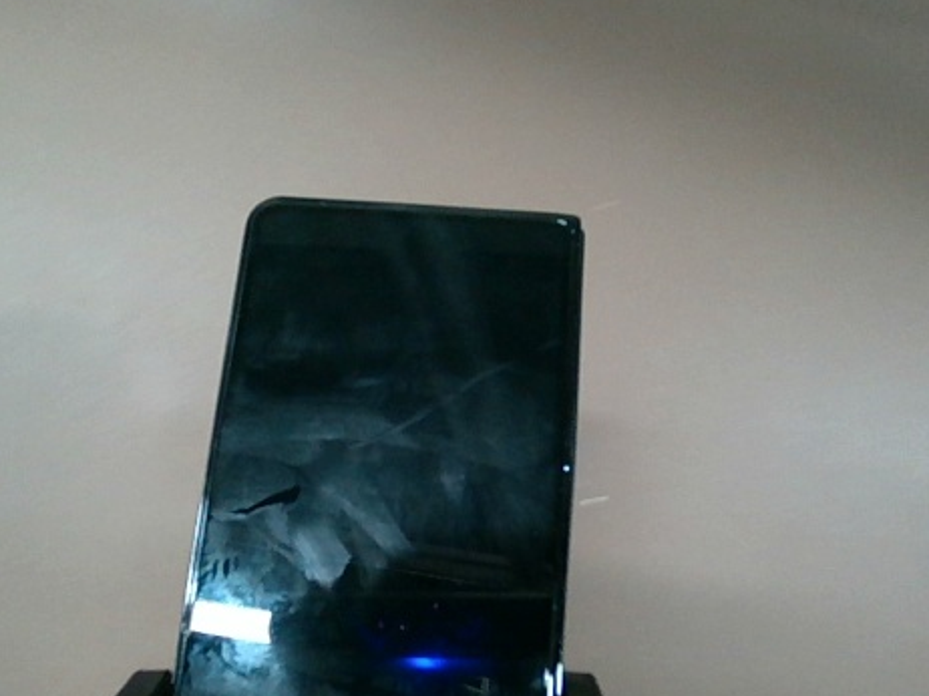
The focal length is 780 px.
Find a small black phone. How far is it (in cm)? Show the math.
Pixel: (368, 670)
Edge pixels: (196, 548), (565, 569)
Apparent span = √((565 - 196)² + (569 - 548)²) = 370 px
True span ≈ 7.1 cm
Depth = focal length × true span / apparent span = 780 × 7.1 / 370 = 15.0 cm
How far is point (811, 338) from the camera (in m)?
0.377
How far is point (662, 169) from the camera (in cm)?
36.8
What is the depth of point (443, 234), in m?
0.164
